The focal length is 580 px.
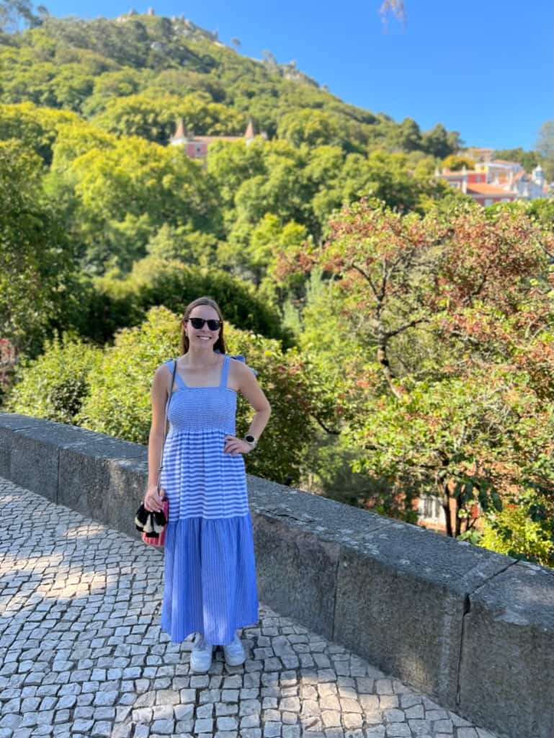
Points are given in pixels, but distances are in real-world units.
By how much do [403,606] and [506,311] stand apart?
7.60m

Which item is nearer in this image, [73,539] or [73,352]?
[73,539]

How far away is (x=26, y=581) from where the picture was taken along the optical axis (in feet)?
10.7

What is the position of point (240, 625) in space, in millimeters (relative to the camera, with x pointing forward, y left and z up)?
(2510, 157, -1114)

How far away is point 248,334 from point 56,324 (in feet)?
21.6

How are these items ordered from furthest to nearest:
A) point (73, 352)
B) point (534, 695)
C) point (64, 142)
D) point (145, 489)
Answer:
point (64, 142) > point (73, 352) > point (145, 489) > point (534, 695)

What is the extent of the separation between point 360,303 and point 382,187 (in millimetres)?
48441

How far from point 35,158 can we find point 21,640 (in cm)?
1425

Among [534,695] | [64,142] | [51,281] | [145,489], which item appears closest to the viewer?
[534,695]

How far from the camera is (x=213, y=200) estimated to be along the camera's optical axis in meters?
68.5

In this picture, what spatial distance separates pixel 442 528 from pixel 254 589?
1231 cm

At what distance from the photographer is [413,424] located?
22.5 ft

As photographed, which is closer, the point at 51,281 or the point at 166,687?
the point at 166,687

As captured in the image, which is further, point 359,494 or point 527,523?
point 359,494

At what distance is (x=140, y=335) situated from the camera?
912 cm

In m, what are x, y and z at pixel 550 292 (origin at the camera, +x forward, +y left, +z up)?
(6.81, -3.22, 0.90)

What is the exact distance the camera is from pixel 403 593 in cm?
237

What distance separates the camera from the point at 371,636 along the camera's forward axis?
8.21 ft

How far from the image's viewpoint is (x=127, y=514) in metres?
3.88

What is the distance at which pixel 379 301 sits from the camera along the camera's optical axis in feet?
33.8

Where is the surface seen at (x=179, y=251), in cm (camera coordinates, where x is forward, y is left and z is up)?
(5128, 864, 1041)

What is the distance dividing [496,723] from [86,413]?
21.2ft

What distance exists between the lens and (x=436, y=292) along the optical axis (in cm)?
971
